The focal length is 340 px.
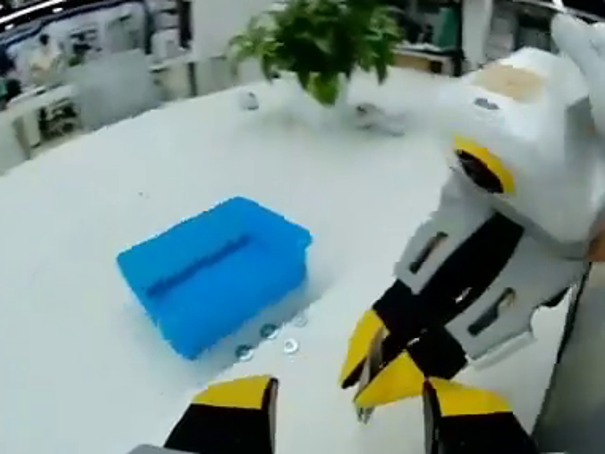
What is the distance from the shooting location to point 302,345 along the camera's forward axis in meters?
0.278

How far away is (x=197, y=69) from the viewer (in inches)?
124.74

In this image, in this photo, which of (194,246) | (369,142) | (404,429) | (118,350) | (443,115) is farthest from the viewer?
(369,142)

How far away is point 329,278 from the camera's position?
346mm

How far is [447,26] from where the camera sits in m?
1.549

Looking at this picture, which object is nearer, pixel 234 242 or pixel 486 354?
pixel 486 354

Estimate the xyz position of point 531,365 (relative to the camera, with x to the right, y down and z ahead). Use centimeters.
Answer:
(19.8, 12.8, 22.9)

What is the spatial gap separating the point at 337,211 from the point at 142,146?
51.1cm

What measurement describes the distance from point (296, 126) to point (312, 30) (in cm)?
23.6

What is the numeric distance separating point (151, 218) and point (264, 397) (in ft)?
1.362

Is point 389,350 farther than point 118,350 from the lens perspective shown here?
No

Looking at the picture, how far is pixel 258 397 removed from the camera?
0.096 metres

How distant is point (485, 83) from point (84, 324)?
0.384 m

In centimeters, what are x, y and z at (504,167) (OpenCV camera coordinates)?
(6.0, -1.8, 8.6)

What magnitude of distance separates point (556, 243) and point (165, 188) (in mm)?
535

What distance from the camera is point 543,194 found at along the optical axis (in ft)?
0.271

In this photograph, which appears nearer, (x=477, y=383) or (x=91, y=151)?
(x=477, y=383)

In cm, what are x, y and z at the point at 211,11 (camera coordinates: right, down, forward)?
(-97.1, -207.5, 272.3)

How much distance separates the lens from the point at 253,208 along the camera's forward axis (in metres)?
0.374

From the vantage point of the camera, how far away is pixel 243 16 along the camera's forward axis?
248.4 cm

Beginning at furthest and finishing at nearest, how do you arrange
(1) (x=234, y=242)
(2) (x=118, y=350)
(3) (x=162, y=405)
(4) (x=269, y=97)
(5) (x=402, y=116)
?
(4) (x=269, y=97)
(5) (x=402, y=116)
(1) (x=234, y=242)
(2) (x=118, y=350)
(3) (x=162, y=405)

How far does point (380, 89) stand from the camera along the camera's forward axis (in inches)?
43.63

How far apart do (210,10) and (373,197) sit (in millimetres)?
3247
